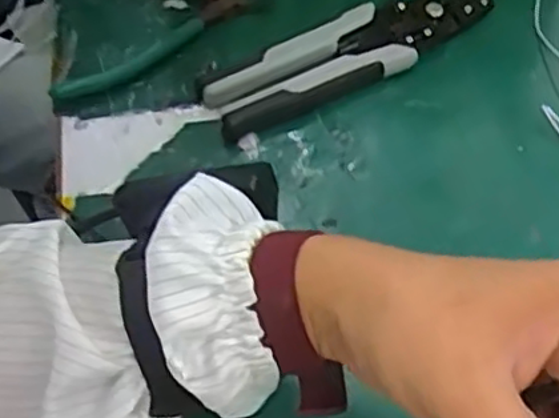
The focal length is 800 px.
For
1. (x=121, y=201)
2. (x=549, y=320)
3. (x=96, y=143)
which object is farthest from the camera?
(x=96, y=143)

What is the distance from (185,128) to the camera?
0.466 m

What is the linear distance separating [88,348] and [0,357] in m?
0.043

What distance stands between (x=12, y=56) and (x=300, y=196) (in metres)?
0.343

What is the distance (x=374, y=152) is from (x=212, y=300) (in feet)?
0.644

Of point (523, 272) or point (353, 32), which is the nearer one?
point (523, 272)

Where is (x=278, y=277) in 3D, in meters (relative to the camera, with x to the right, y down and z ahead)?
(0.000, 0.026, 0.298)

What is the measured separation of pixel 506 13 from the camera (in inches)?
20.47

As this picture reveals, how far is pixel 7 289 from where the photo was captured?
332 millimetres

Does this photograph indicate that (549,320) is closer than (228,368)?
Yes

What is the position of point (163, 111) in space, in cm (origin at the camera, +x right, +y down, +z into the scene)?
(-6.7, -5.7, 47.0)

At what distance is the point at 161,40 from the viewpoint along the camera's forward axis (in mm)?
493

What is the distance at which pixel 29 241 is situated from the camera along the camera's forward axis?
13.37 inches

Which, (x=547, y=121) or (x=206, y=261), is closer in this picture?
(x=206, y=261)

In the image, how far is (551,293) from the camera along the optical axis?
25.1 centimetres

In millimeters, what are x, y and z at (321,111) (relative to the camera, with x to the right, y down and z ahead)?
(25, -57, 469)

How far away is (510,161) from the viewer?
0.464 metres

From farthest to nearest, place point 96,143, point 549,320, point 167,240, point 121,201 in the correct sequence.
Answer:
point 96,143 → point 121,201 → point 167,240 → point 549,320

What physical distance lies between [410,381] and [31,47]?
55.2cm

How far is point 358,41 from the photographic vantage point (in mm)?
491

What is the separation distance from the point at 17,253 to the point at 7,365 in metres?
0.046

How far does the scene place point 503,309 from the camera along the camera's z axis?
253 mm

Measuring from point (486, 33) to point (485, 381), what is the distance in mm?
324
